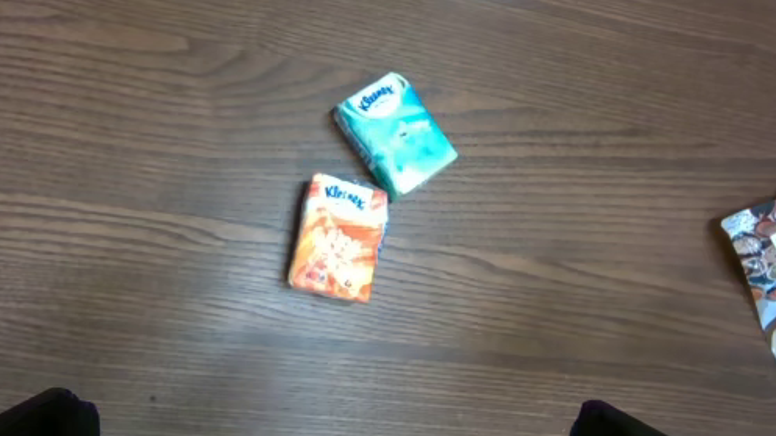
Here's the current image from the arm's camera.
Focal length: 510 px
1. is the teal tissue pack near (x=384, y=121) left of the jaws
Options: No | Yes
No
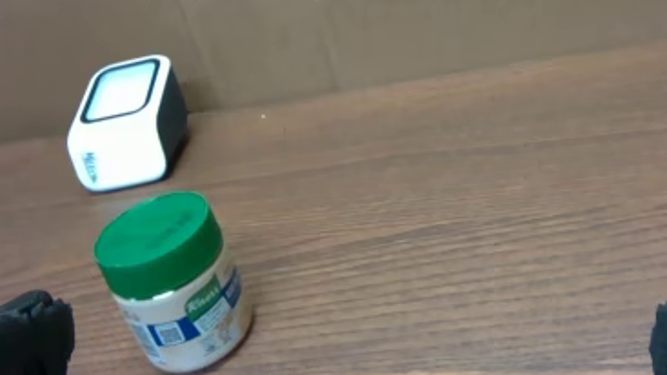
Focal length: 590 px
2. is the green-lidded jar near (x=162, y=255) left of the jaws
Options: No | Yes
Yes
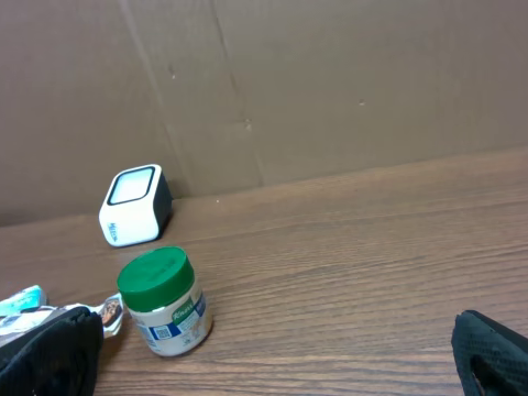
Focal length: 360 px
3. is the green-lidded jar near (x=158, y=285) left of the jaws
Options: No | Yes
Yes
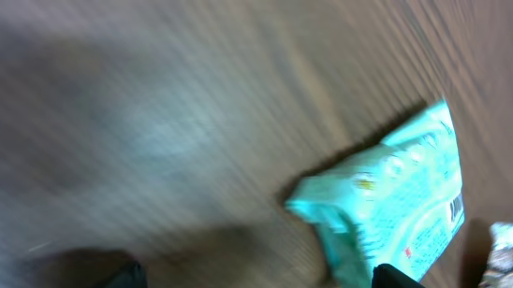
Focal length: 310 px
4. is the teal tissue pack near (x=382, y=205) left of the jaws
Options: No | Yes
No
